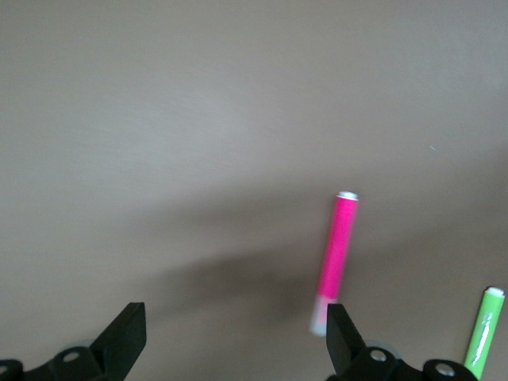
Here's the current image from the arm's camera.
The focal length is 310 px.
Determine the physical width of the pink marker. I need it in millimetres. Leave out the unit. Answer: 19
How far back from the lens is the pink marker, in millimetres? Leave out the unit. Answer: 284
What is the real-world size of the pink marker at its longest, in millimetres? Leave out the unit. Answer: 140
